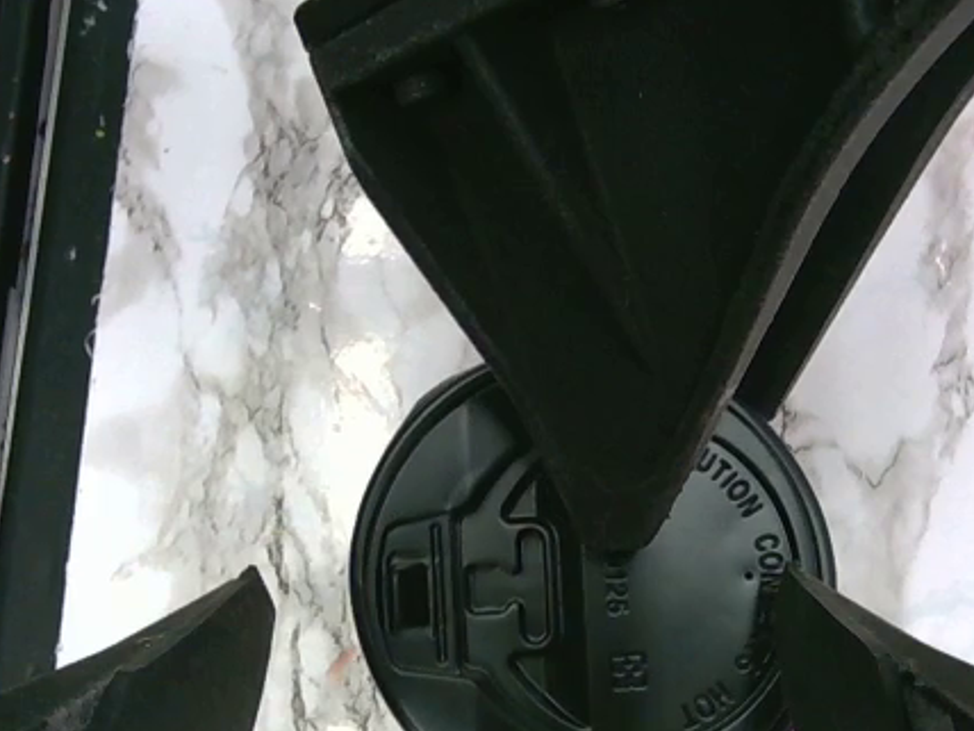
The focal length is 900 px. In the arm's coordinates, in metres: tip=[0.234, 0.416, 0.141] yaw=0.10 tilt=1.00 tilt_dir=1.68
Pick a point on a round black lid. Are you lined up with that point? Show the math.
Round black lid: pixel (504, 663)
Where the gripper would land if it went straight down: (519, 603)
Error right in the picture ~ -0.003 m
Error up in the picture ~ -0.010 m
Picture right, in the arm's axes = (cos(yaw), sin(yaw)) = (cos(0.10), sin(0.10)) = (0.995, 0.100)
Picture up, in the arm's axes = (-sin(yaw), cos(yaw)) = (-0.100, 0.995)
Move = error right * picture right + error up * picture up = -0.003 * (0.995, 0.100) + (-0.010) * (-0.100, 0.995) = (-0.002, -0.010) m
Goal = tip + move = (0.234, 0.416) + (-0.002, -0.010) = (0.232, 0.406) m
Distance to move = sqrt((-0.002)**2 + (-0.010)**2) = 0.010 m
Lined up (within 0.02 m)? 0.010 < 0.02, so yes
